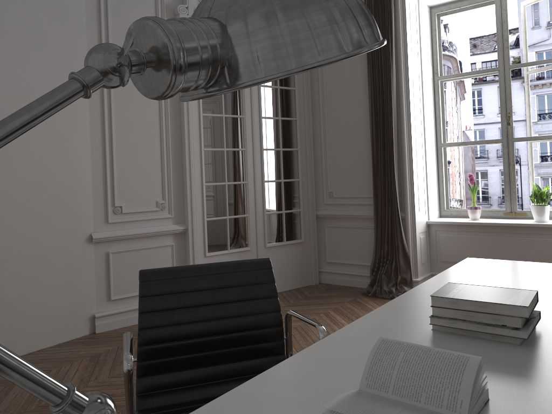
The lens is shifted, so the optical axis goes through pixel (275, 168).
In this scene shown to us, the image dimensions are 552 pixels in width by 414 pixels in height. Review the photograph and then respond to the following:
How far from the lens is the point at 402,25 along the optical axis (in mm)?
4759

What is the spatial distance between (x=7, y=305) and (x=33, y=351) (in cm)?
41

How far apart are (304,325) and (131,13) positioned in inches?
121

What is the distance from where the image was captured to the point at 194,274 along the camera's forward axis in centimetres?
166

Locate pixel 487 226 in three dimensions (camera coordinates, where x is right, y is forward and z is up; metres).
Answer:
(2.06, 4.64, -0.56)

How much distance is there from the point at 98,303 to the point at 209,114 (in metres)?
1.94

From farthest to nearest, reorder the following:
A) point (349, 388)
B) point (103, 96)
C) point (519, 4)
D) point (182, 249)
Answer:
point (519, 4)
point (182, 249)
point (103, 96)
point (349, 388)

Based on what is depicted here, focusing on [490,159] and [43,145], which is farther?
[490,159]

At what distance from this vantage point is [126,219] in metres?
4.11

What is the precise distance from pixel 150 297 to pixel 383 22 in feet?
13.1

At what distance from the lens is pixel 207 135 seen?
457cm

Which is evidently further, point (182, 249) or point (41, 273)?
point (182, 249)

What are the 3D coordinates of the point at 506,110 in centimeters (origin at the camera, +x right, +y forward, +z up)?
(234, 483, 58)

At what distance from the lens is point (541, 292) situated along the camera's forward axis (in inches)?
69.6

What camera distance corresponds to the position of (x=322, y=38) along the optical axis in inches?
16.2

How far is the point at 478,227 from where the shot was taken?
15.4ft

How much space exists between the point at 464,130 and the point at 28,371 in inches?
320

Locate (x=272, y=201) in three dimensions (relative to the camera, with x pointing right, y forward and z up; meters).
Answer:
(-0.04, 5.00, -0.35)

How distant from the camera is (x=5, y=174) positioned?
3.42 m

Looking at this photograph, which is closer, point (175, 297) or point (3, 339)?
point (175, 297)

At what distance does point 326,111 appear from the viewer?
5.32m

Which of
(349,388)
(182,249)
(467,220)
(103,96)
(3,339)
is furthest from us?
(467,220)
